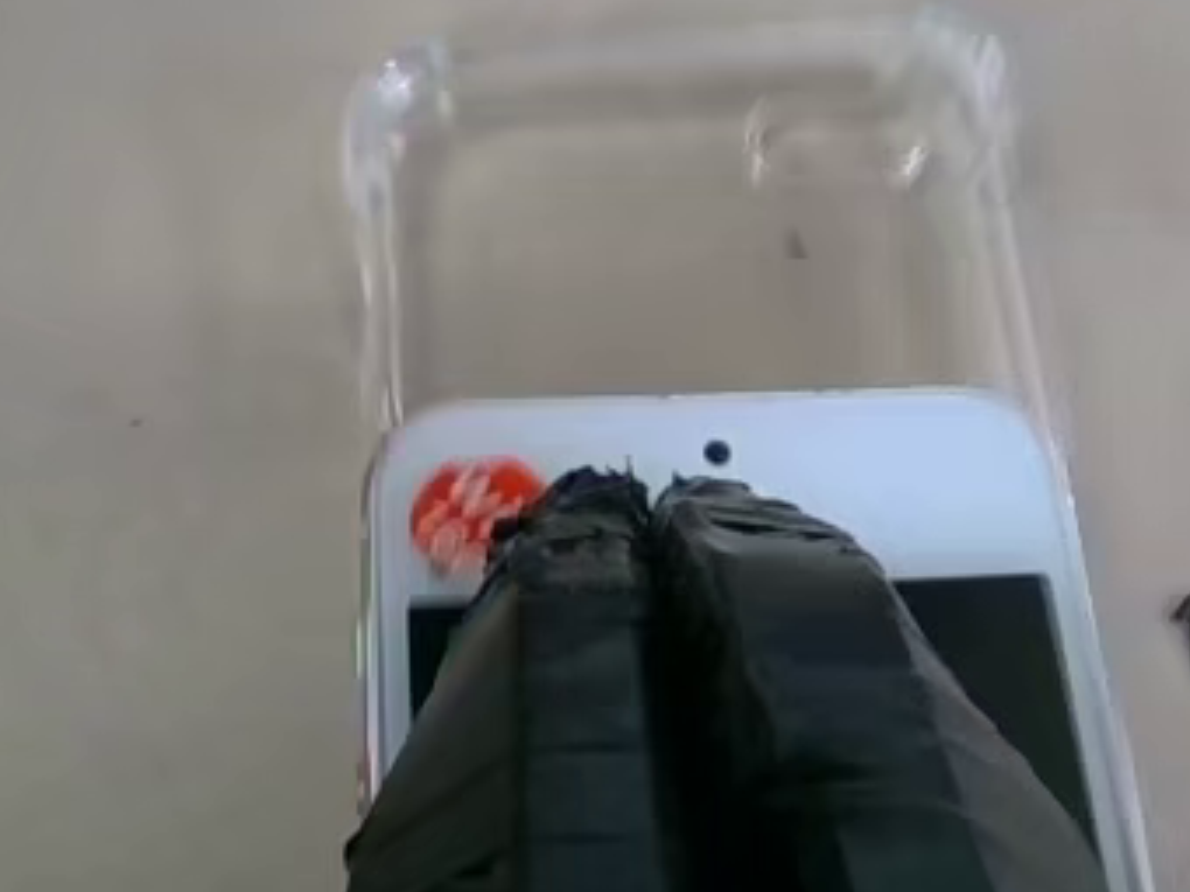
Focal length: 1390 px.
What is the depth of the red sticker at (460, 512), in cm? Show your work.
True size ≈ 1.0 cm
Edge pixels: (423, 559), (506, 455)
Size in the image = √((506 − 423)² + (559 − 455)²) = 133 px
Depth = focal length × true size ÷ size in the image = 1390 × 1.0 ÷ 133 = 10.5 cm
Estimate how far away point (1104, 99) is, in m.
0.127
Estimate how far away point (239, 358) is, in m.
0.124
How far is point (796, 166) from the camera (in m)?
0.127
